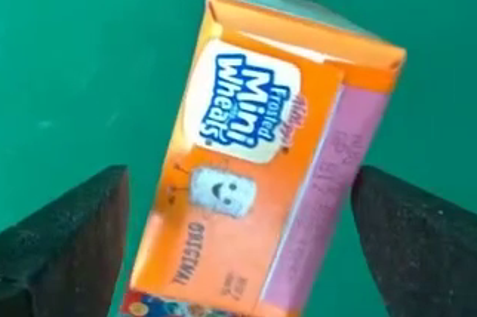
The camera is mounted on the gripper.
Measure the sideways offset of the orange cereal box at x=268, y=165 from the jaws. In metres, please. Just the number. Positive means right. 0.005
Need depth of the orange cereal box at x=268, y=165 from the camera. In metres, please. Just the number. 0.100
